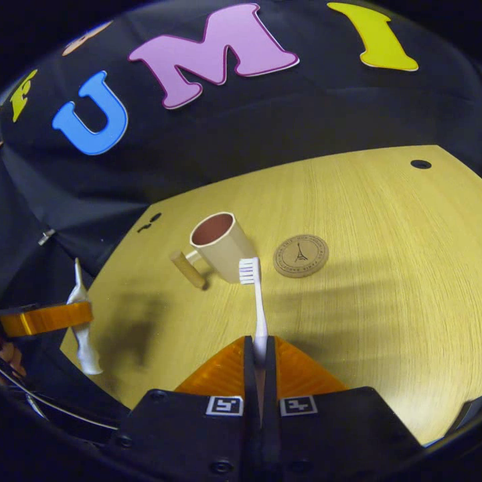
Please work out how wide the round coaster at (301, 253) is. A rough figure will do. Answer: Just about 8 cm.
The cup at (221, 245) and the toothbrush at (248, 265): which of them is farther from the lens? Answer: I think the cup.
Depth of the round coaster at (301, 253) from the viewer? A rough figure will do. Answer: That's 32 cm.
